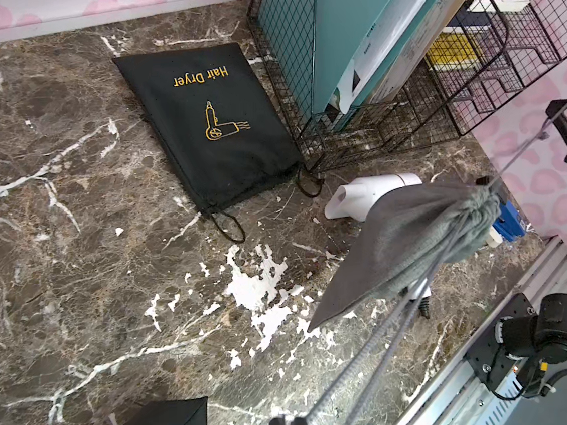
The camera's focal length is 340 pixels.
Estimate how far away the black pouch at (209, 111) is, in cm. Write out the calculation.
Physical size ≈ 23.5 cm
Opposite edges: (175, 50), (255, 194)
Size in the image = √((255 − 175)² + (194 − 50)²) = 165 px
Distance = focal length × physical size ÷ size in the image = 340 × 23.5 ÷ 165 = 48.4 cm
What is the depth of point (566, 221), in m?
0.747
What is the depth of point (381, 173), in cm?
62.7
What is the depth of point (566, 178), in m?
0.716
